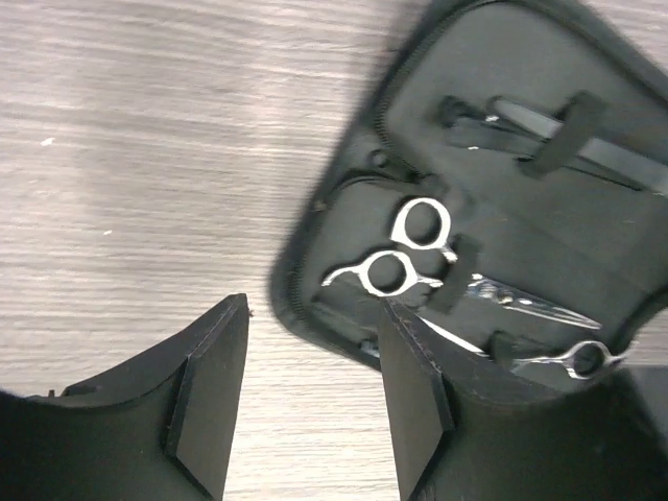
Input: Would point (587, 306) be more than 10 centimetres from the camera in this shot?
Output: Yes.
Input: Which object has the greater depth, point (64, 75) or point (647, 361)?
Output: I think point (647, 361).
Input: Say whether point (426, 29) sits closer to the lens than point (404, 171) does.
Output: Yes.
Input: Point (148, 208) from point (64, 75), distance?
Output: ~6.5 centimetres
Input: Depth of point (171, 169) from the viewer?
Output: Approximately 20.4 centimetres.
Input: Guess how far point (148, 208) is from the lens.
Output: Close to 20.5 centimetres.
Input: I need the actual distance from point (647, 361) to point (426, 29), not the on-screen one.
Output: Best guess: 25.3 centimetres.
Input: need distance point (171, 169) to point (587, 306)
Output: Looks like 23.9 centimetres.
